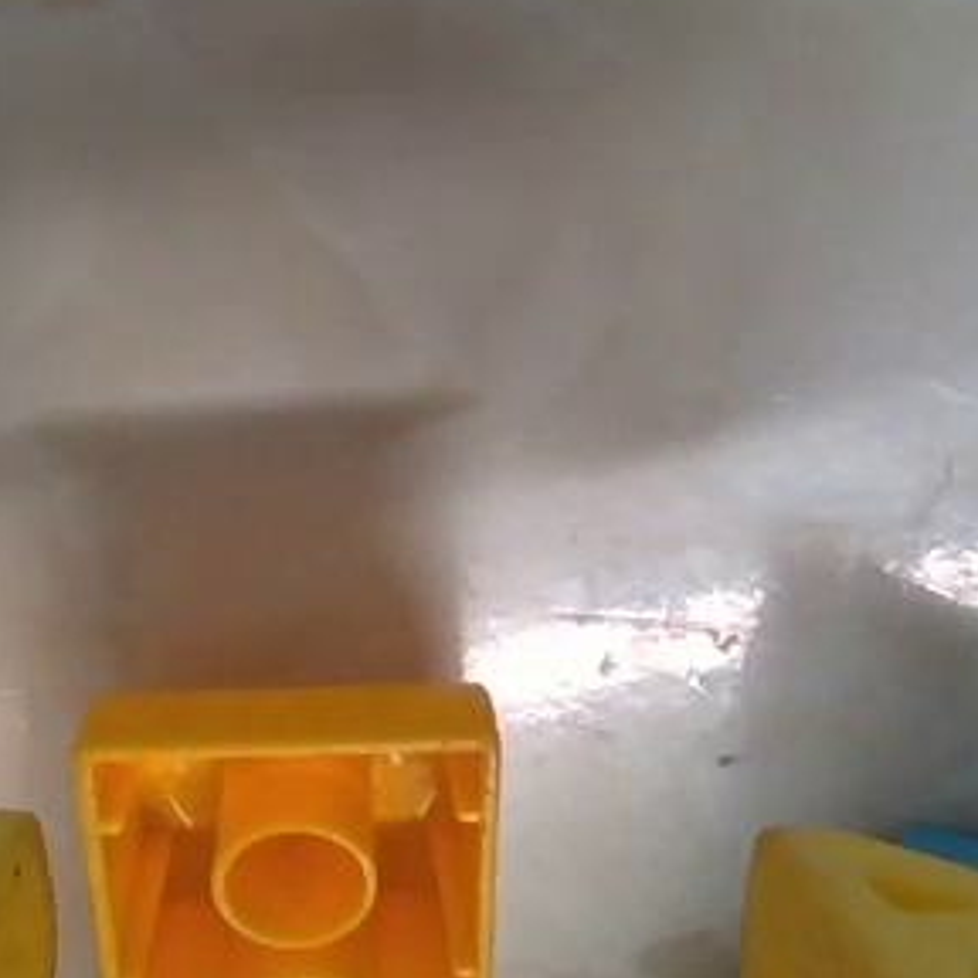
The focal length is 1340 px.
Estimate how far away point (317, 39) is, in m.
0.10
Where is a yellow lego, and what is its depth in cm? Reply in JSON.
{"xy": [293, 932], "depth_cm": 10.9}
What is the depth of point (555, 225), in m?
0.11
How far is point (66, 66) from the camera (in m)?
0.10
